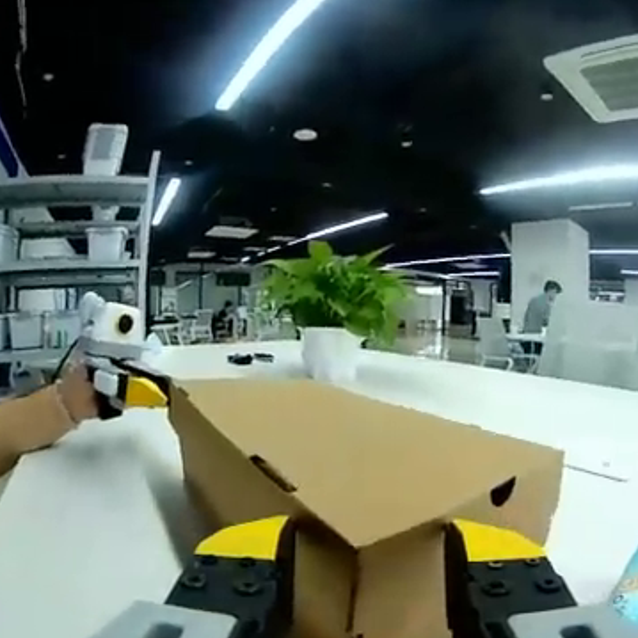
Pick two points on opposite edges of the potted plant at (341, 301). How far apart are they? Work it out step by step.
True size ~ 25.2 cm
Edge pixels: (299, 327), (391, 272)
Apparent size = sqrt((391 - 299)**2 + (327 - 272)**2) = 107 px
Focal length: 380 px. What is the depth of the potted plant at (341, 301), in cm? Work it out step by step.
Depth = focal length * true size / apparent size = 380 * 25.2 / 107 = 89.5 cm
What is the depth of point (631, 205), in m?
3.391
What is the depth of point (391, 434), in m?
0.212
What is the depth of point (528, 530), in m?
0.171
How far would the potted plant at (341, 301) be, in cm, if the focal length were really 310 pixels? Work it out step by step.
Depth = focal length * true size / apparent size = 310 * 25.2 / 107 = 73.0 cm
